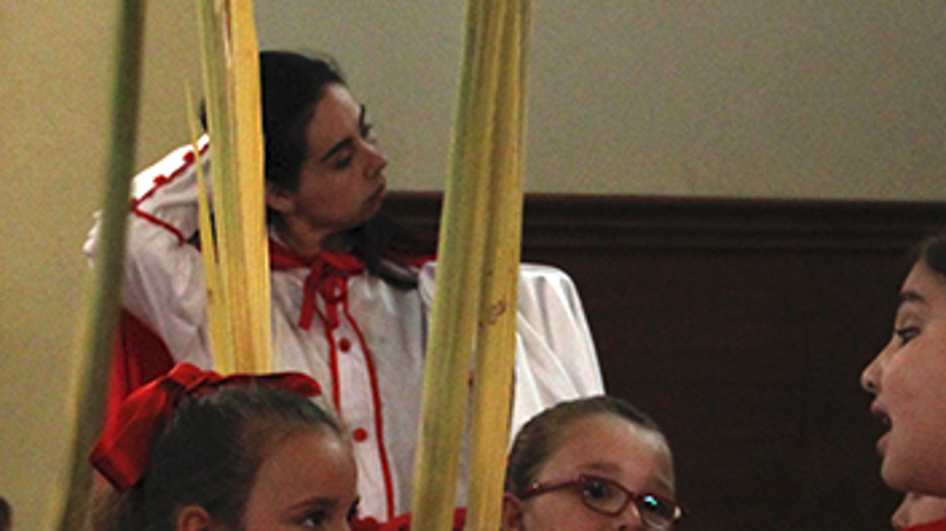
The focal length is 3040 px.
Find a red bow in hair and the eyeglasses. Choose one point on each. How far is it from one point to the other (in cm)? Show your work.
Red bow in hair: at (159, 408), depth ~ 234.2 cm
Eyeglasses: at (617, 500), depth ~ 246.9 cm
Difference across the image ~ 37.3 cm
Depth difference = 246.9 - 234.2 = 12.7 cm
Total distance = sqrt(difference across the image**2 + depth difference**2) = sqrt(37.3**2 + 12.7**2) = 39.4 cm
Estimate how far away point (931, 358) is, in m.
2.096
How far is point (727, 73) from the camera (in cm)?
372.1
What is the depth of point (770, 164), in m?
3.746
